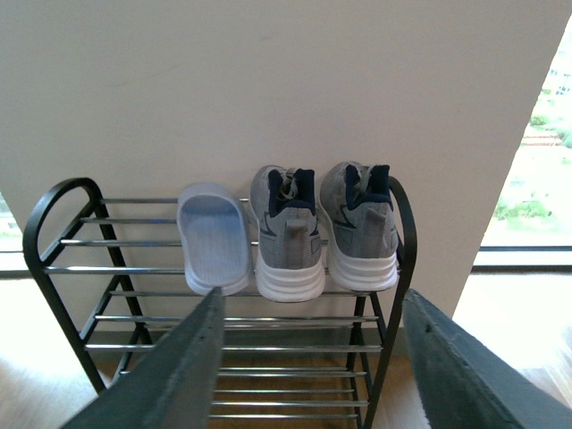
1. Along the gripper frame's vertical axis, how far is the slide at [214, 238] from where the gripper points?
19.7 centimeters down
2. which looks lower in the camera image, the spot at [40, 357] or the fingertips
the spot at [40, 357]
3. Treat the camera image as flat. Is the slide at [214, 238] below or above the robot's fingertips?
above
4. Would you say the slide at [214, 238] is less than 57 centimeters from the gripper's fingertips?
yes
